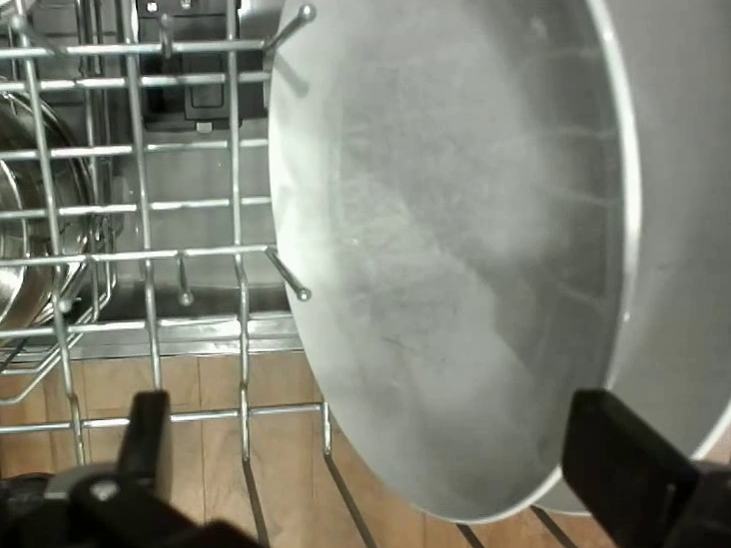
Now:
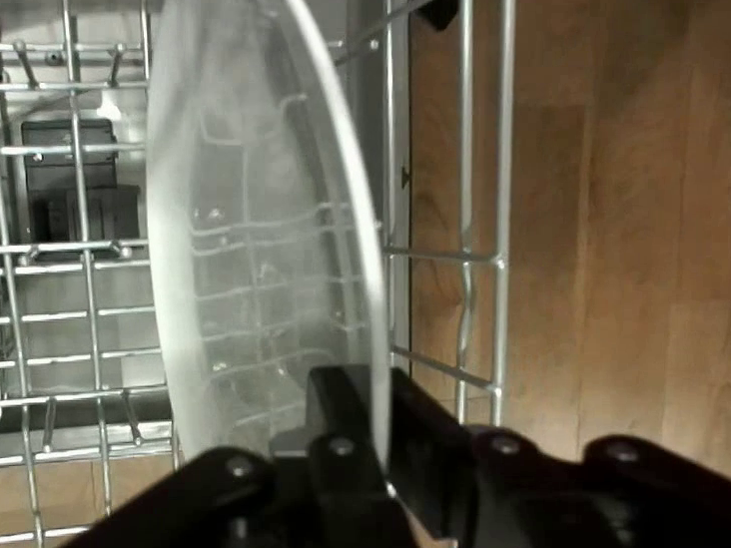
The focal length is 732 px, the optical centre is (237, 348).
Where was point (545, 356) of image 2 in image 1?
hidden
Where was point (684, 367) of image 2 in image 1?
out of view
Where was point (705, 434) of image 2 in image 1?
out of view
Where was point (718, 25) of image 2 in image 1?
out of view
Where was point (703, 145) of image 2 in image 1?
out of view
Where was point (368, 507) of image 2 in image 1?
on the gripper
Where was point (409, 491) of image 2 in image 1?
on the gripper
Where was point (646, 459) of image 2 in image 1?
on the gripper
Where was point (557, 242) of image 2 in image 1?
out of view
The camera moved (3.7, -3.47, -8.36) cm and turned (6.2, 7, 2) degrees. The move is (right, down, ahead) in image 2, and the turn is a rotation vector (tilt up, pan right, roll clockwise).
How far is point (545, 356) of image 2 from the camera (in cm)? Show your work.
Same point in image 1: hidden, so can't triangulate
Depth by eye: about 114.6 cm
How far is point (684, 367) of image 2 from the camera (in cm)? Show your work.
Same point in image 1: out of view, so can't triangulate
Depth by eye: about 119.0 cm
